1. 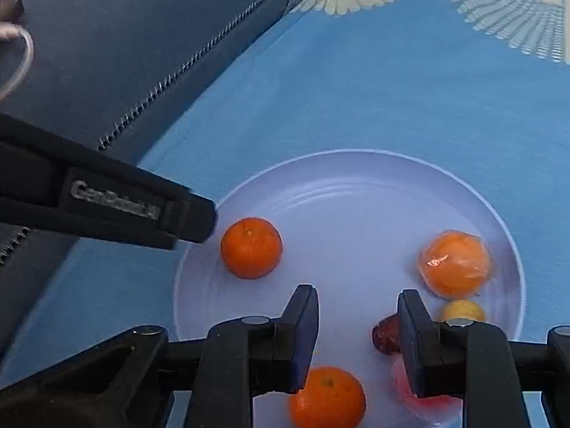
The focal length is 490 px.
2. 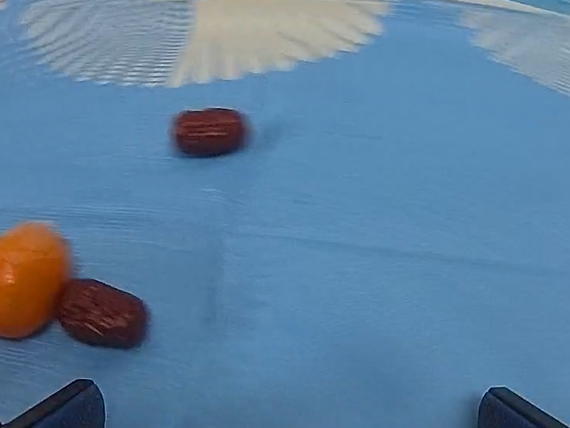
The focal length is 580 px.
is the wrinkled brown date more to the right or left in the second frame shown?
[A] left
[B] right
A
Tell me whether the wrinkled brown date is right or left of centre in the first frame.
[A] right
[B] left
A
